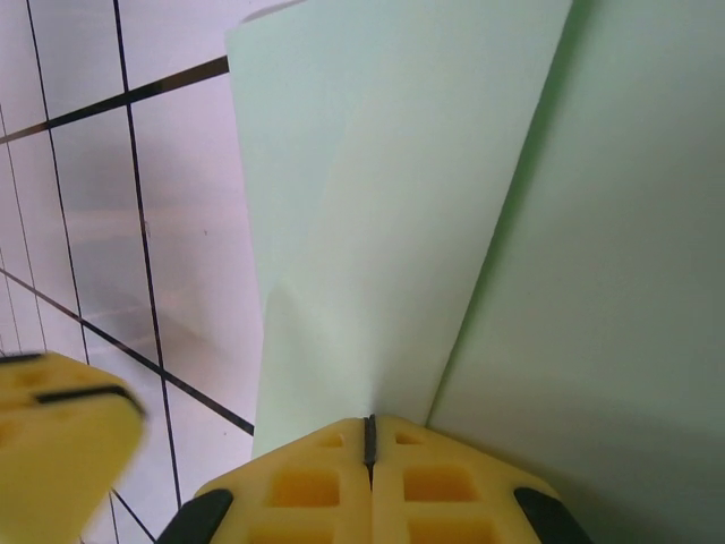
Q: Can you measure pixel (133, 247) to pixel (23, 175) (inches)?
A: 6.4
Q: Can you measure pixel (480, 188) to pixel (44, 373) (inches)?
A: 5.1
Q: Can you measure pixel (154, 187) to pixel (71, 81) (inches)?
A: 3.2
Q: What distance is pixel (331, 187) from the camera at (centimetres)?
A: 9.0
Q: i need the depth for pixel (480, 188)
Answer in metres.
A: 0.069
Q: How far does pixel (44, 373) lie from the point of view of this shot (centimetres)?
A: 12.5
